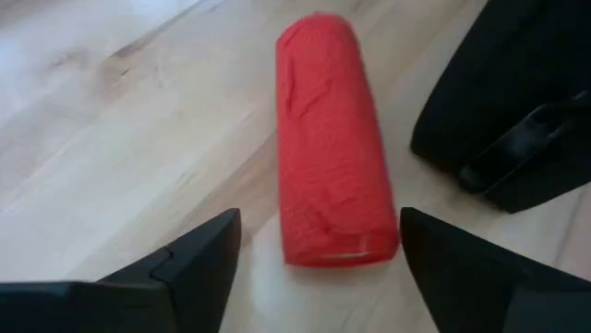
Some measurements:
The depth of the red roll @ column 329, row 147 is 0.104 meters.
To line up on the red roll @ column 329, row 147, the camera view shows the gripper should go up.
Distance from the fingertips to the pouch @ column 517, row 102: 0.073 meters.
The arm's lateral step to align the jaws with the red roll @ column 329, row 147 is 0.001 meters to the right.
